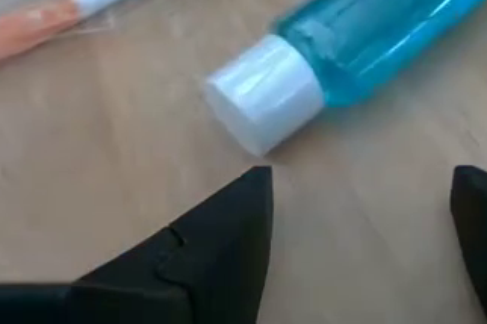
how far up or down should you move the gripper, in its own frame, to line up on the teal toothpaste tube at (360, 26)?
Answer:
You'd move 3.1 centimeters up.
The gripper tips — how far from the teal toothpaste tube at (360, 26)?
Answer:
Looks like 3.7 centimeters.
